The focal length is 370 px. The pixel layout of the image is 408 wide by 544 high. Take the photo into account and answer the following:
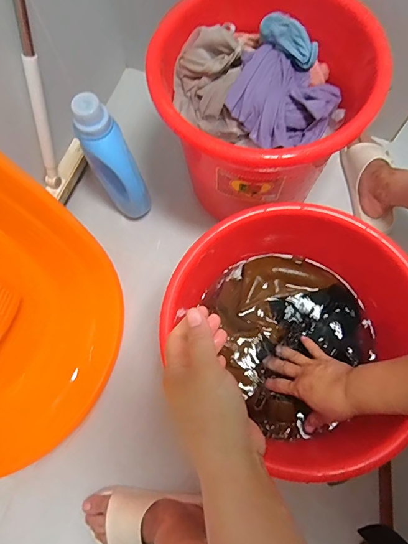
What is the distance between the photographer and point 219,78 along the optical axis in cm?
62.2

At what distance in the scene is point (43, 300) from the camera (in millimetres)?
708

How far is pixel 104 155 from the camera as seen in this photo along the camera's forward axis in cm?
65.5

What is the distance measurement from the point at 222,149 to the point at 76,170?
1.482 ft

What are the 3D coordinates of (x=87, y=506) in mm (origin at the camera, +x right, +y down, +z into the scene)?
(-198, 400, 635)

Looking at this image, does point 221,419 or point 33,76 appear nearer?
point 221,419

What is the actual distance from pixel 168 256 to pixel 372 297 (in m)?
0.447

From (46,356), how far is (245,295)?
392mm

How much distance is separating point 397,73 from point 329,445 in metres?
0.978

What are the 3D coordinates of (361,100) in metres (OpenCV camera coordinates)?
(0.261, -0.285, 0.619)

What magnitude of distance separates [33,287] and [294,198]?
52.3cm

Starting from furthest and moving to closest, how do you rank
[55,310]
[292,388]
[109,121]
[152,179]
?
[152,179], [55,310], [109,121], [292,388]

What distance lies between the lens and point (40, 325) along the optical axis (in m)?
0.704

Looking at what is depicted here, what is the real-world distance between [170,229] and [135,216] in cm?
8.5

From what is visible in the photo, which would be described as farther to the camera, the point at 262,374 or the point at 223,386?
the point at 262,374

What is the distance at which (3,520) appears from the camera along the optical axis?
25.20 inches

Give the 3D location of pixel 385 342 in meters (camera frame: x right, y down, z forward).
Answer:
(0.288, 0.111, 0.592)

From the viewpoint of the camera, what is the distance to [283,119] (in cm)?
59.5

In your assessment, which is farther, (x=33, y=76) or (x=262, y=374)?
(x=33, y=76)

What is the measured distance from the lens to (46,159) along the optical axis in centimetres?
76.3

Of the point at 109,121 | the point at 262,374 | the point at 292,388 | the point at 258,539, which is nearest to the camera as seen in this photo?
the point at 258,539

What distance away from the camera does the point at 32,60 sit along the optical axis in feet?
2.040

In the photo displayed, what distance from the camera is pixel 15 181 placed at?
51.2 cm
